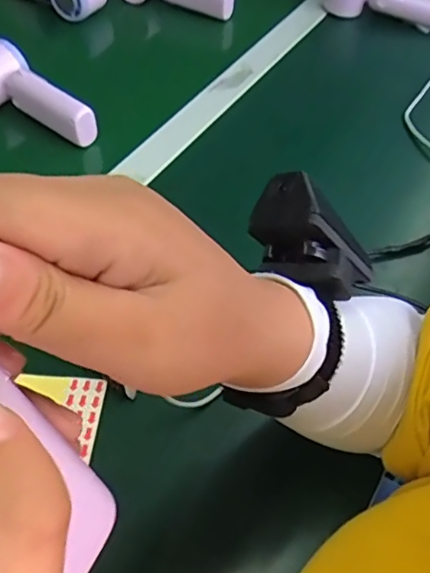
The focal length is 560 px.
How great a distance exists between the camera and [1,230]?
0.451ft

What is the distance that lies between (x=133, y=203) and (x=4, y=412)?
0.063 m

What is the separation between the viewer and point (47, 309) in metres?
0.139

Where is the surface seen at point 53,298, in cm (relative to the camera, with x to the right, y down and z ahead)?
(-4.0, 0.3, 13.9)

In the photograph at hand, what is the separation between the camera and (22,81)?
0.574m

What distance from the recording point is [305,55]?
0.734 metres

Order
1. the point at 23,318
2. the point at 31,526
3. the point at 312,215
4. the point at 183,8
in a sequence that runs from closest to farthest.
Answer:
the point at 31,526 → the point at 23,318 → the point at 312,215 → the point at 183,8

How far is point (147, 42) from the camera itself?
820 mm

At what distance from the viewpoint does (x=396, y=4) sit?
0.738 m

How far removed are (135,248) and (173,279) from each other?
0.042ft

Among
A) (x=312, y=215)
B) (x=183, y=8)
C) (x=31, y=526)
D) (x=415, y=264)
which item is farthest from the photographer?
(x=183, y=8)

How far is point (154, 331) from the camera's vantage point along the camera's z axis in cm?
14.6

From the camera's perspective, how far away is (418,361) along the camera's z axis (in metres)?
0.295

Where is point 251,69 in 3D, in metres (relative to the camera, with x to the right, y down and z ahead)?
(0.045, -0.269, 0.693)

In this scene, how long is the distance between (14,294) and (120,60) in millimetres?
766

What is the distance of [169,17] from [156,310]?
2.483 ft

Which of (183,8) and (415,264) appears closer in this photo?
(415,264)

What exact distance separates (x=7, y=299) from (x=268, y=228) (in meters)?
0.130

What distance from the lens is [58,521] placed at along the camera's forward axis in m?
0.108

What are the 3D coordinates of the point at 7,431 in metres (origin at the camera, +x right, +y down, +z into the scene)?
(-0.042, 0.029, 0.112)

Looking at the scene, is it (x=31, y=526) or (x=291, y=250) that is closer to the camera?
(x=31, y=526)

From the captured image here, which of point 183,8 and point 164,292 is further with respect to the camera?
point 183,8

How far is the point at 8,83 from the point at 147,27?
302 millimetres
